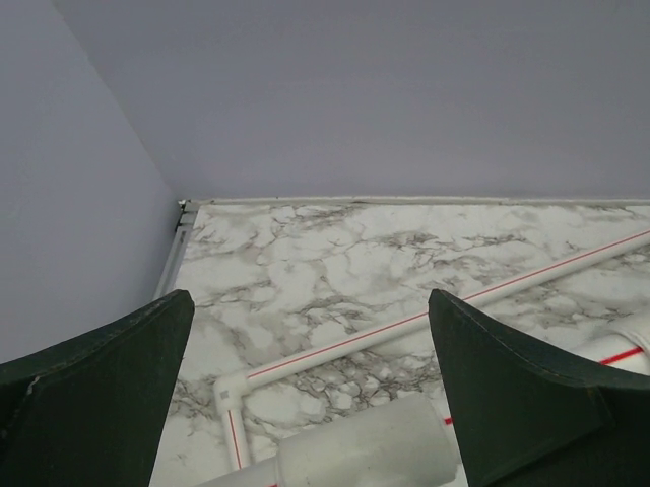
How far does the surface at [572, 277] lie from the point of view of this shot? A rough figure will do. Reply in plain English.
The surface at [572, 277] appears at a camera distance of 61cm.

How much distance separates the camera from the surface at [485, 264]? A rough figure will do. Reply in plain English.
In camera coordinates, the surface at [485, 264] has a depth of 63cm.

What depth does the camera see the surface at [307, 60] at? A rough figure will do. Reply in plain English.
The surface at [307, 60] lies at roughly 53cm from the camera.

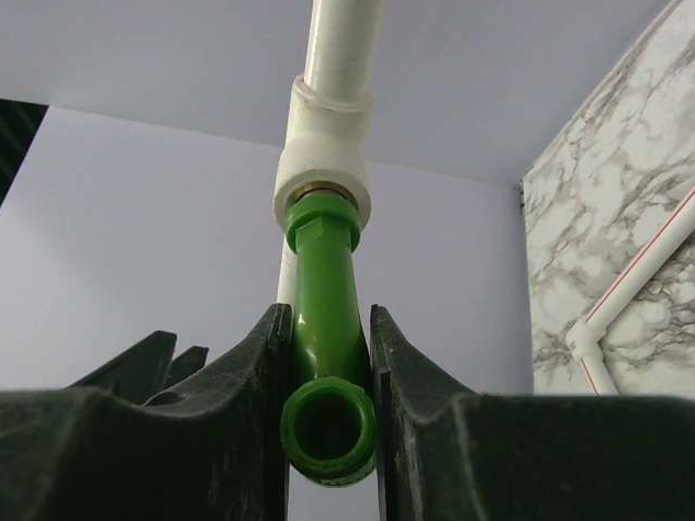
How far does the surface at [51, 55] lie from the point of view of this shot? A rough figure will do. Reply in plain English.
The surface at [51, 55] appears at a camera distance of 70cm.

How much distance separates the camera from the surface at [0, 361]? A rough figure will do. Reply in plain English.
In camera coordinates, the surface at [0, 361] has a depth of 62cm.

What depth does the camera see the surface at [439, 264] at? A rough figure will do. Reply in plain English.
The surface at [439, 264] lies at roughly 80cm from the camera.

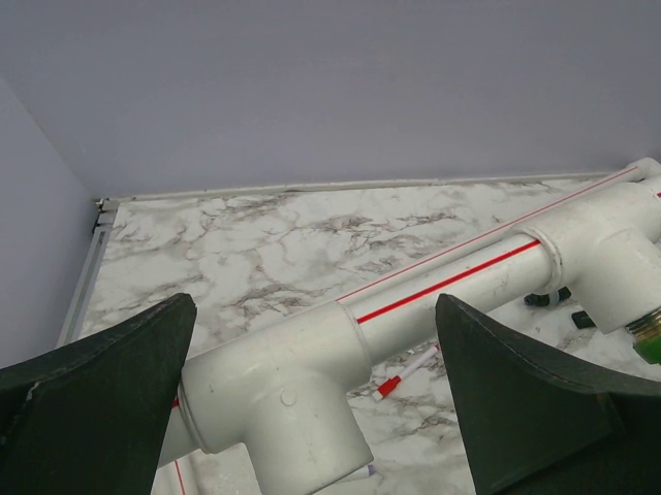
How far does the surface at [249, 277] lie from the point of view of this shot? A rough figure will do. Reply in plain English.
The surface at [249, 277] appears at a camera distance of 62cm.

How much distance separates the camera from the surface at [284, 223]? A rough figure will do. Reply in plain English.
In camera coordinates, the surface at [284, 223] has a depth of 68cm.

What depth does the camera see the surface at [86, 210] at? A rough figure will do. Reply in plain English.
The surface at [86, 210] lies at roughly 70cm from the camera.

